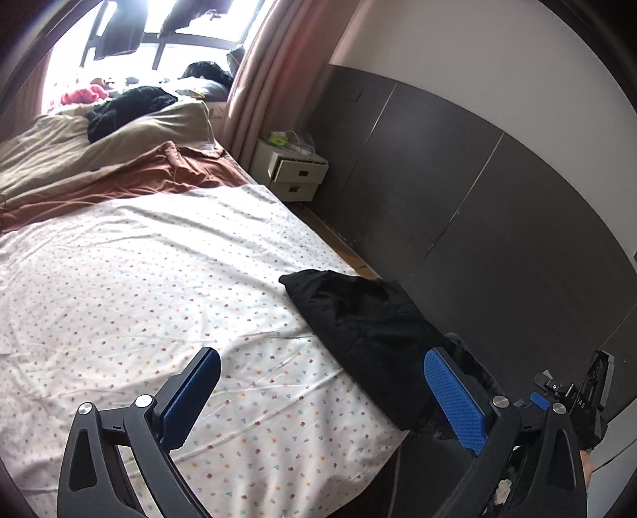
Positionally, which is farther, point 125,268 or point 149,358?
point 125,268

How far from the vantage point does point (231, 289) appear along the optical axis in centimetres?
46.4

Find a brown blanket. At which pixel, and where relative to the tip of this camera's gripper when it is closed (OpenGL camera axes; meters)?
[120,187], offset (-0.622, 0.311, -0.398)

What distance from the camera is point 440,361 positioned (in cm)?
10.1

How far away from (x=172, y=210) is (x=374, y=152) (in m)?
1.23

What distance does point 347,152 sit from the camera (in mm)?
1466

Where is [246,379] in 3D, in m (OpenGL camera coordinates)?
(-0.116, -0.159, -0.344)

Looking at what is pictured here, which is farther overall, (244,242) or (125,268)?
(244,242)

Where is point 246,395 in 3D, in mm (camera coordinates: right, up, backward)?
(-111, -177, -324)

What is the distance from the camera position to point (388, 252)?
1455 mm

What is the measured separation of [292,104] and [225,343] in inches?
64.01

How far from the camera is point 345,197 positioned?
1.56 m

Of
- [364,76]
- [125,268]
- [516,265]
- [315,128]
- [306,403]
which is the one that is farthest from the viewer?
[315,128]

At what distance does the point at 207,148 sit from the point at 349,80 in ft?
3.81

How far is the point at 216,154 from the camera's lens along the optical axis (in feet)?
2.60

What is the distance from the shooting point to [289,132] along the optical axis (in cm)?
135.3

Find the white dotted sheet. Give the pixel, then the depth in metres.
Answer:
[139, 279], 0.390 metres

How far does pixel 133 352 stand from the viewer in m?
0.29

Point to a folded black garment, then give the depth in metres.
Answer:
(358, 319), 0.462 metres

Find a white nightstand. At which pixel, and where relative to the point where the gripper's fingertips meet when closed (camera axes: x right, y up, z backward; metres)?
(297, 167), offset (-0.143, 0.699, -1.252)

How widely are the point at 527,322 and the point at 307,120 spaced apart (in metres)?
1.96
